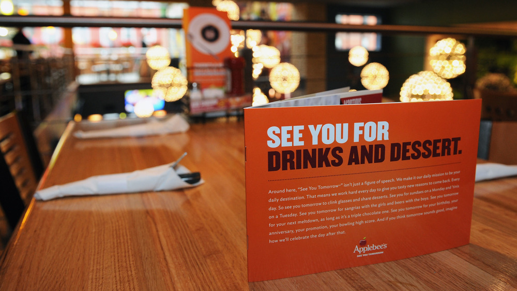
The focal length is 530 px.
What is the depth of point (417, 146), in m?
0.502
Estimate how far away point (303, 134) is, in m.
0.477
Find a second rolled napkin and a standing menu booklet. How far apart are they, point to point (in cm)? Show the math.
Second rolled napkin: pixel (122, 184), depth ~ 65.8 cm
Standing menu booklet: pixel (356, 182), depth ~ 49.3 cm
Difference in the image plane ~ 25.9 cm
Depth difference = 65.8 - 49.3 = 16.5 cm
Straight-line distance = sqrt(difference in the image plane**2 + depth difference**2) = sqrt(25.9**2 + 16.5**2) = 30.7 cm
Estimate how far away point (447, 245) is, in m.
0.525
